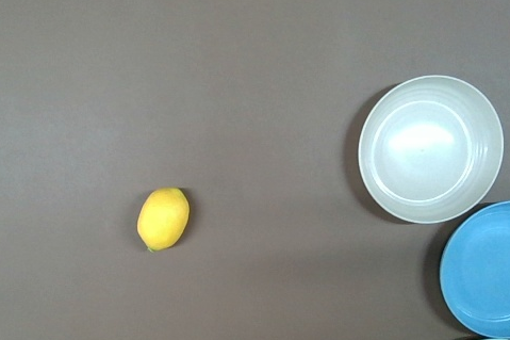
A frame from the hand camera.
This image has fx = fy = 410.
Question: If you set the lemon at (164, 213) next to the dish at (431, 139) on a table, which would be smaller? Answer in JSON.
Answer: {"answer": "lemon"}

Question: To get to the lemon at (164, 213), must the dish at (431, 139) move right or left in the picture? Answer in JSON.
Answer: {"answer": "left"}

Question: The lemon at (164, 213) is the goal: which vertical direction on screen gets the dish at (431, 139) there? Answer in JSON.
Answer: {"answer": "down"}

